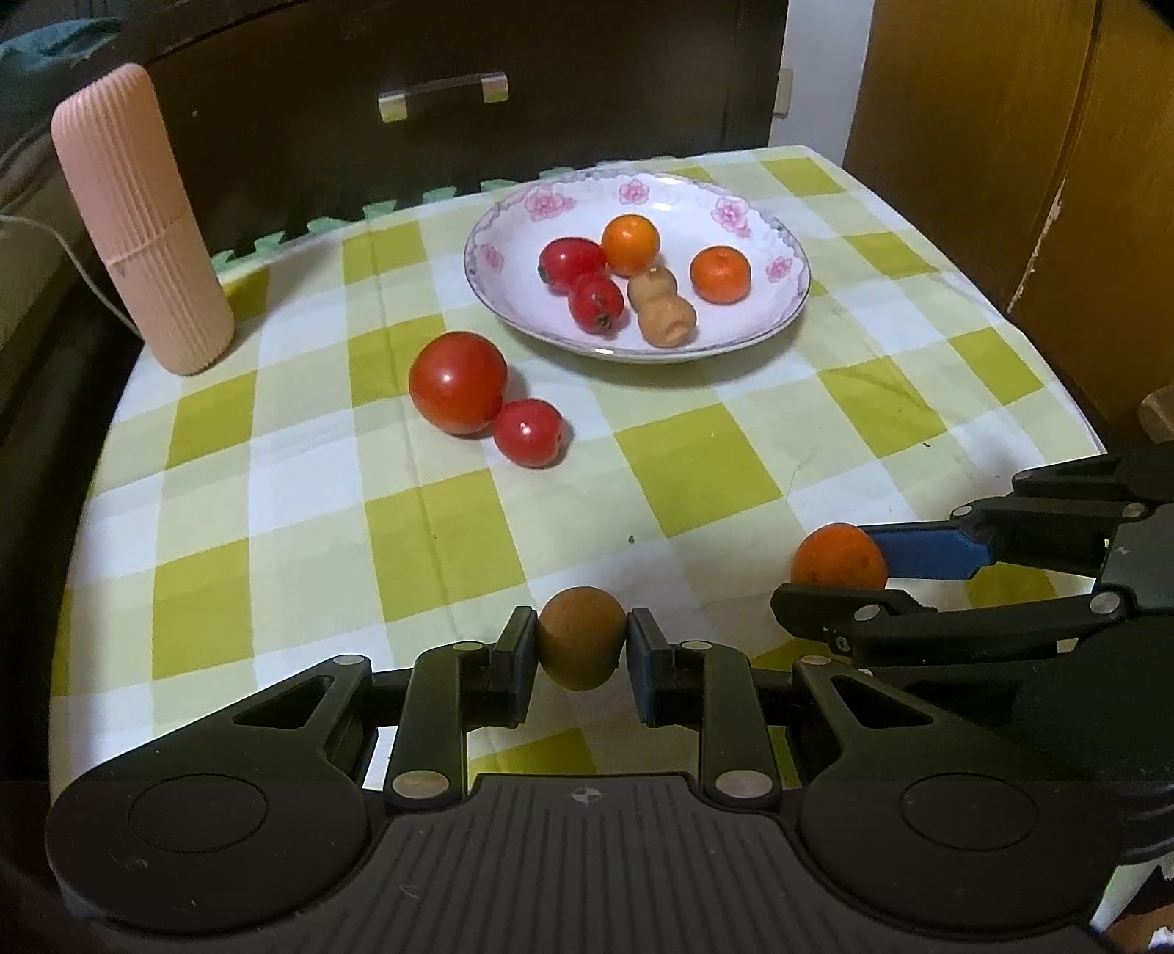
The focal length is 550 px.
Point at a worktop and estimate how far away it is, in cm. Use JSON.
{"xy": [698, 456], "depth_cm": 23.5}
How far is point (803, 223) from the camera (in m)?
0.342
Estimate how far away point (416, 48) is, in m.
0.269
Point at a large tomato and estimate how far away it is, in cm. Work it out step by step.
Pixel: (457, 382)
Endpoints: (434, 426), (484, 337)
Apparent size = √((484 - 434)² + (426 - 337)²) = 102 px
Actual size ≈ 4.2 cm
Depth = focal length × actual size / apparent size = 550 × 4.2 / 102 = 22.6 cm
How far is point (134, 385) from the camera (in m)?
0.260
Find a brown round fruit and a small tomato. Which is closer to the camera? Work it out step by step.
Brown round fruit: at (582, 646), depth ≈ 14.1 cm
Small tomato: at (529, 434), depth ≈ 21.5 cm
Compare the depths: 14.1 < 21.5
Closer to the camera: brown round fruit
